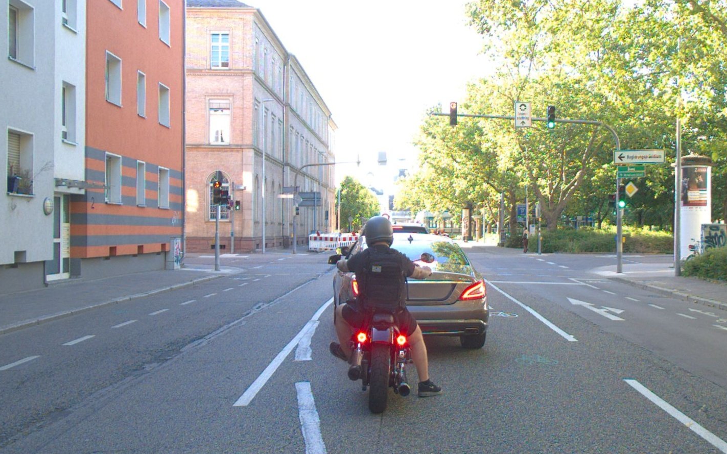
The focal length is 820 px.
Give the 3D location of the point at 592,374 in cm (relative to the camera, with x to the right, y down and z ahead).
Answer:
(247, 152, 874)

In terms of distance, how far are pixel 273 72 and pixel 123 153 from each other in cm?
3288

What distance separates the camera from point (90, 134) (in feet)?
73.9

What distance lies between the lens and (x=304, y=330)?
1267 cm

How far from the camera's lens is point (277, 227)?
2270 inches

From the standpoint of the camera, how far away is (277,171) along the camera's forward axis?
57696 millimetres

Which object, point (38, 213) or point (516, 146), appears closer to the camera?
point (38, 213)

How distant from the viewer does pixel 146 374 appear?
9.14 m

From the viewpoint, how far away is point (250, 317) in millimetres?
14898

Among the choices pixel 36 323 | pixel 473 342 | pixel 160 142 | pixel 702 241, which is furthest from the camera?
pixel 160 142

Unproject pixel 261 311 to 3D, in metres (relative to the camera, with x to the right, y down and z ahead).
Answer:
(-1.92, 1.54, 15.85)

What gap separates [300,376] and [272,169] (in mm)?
47684

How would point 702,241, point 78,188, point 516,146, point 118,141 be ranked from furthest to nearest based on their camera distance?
point 516,146
point 702,241
point 118,141
point 78,188

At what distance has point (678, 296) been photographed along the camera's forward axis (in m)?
20.3

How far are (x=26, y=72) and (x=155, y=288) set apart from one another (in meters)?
5.73

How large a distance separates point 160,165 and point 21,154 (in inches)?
379

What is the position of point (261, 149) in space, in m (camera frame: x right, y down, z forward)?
(-6.29, -4.60, 51.78)

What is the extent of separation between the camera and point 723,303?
17.5 m

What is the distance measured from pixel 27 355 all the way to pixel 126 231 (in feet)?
49.4

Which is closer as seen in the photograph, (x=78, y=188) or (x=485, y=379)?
(x=485, y=379)

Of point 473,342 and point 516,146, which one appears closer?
point 473,342

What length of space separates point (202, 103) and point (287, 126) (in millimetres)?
12837

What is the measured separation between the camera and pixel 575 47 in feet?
93.0
